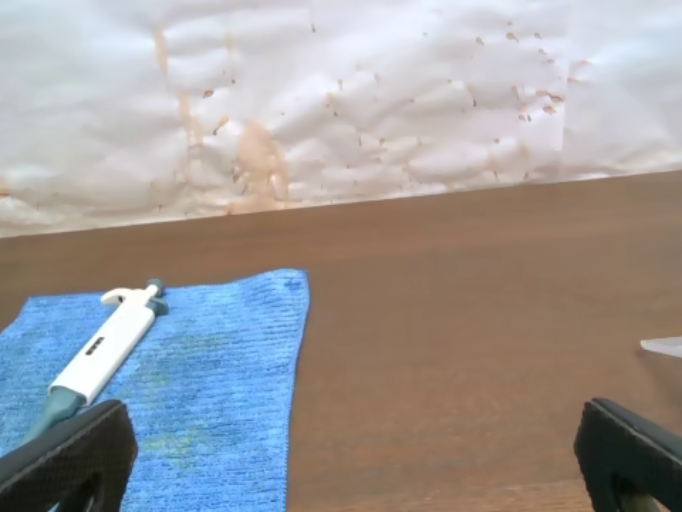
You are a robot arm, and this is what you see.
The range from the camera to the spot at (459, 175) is 602 millimetres.
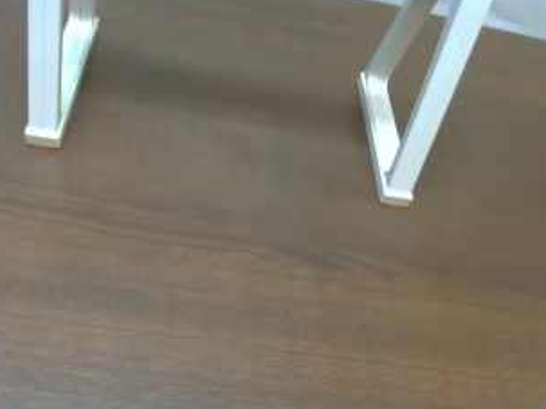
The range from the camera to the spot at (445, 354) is 404 millimetres.
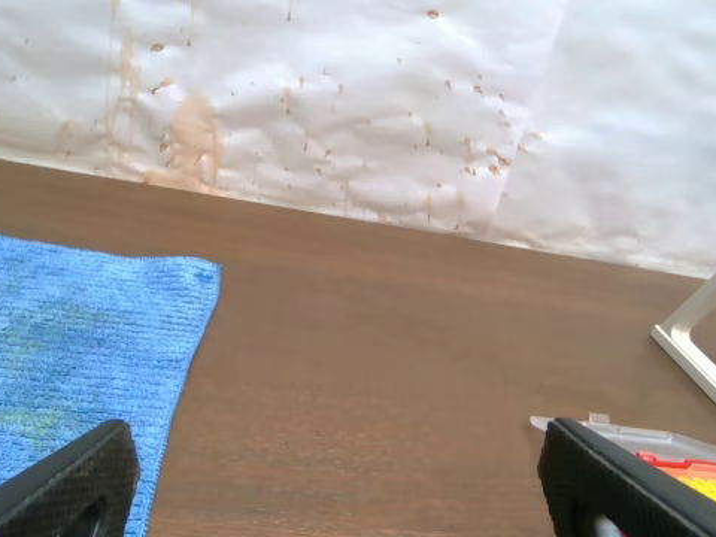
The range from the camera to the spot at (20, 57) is 505 millimetres.
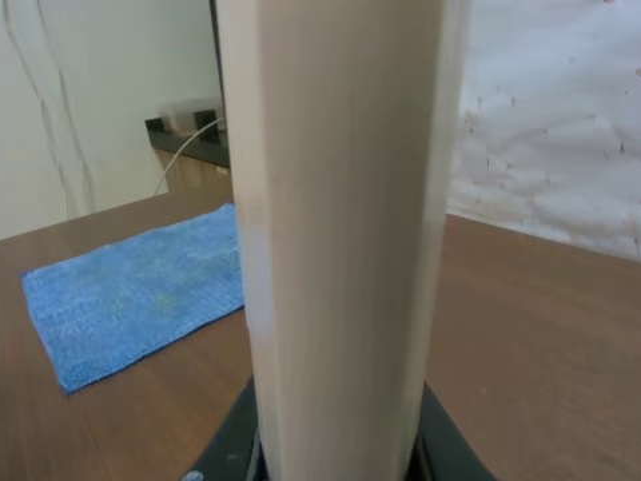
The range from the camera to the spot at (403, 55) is 45 millimetres.
